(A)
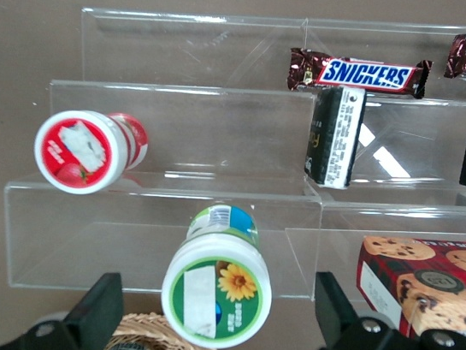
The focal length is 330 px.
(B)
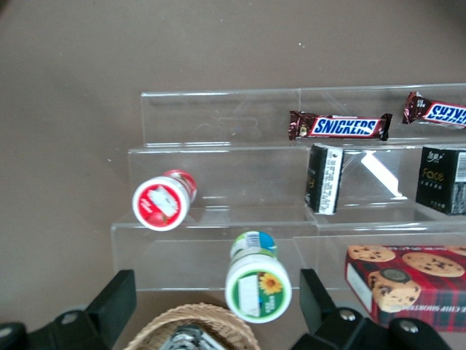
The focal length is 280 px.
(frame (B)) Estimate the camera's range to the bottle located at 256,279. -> 0.229 m.
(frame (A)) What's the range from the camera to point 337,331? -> 0.107 m.
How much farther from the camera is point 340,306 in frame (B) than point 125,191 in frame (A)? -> 0.241 m.
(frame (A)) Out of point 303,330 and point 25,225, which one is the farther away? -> Point 303,330.
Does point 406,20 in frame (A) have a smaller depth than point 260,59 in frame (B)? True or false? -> True.
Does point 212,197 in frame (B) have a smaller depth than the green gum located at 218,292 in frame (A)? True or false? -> False.
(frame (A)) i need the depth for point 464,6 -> 0.353 m.
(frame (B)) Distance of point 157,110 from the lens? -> 0.437 m.
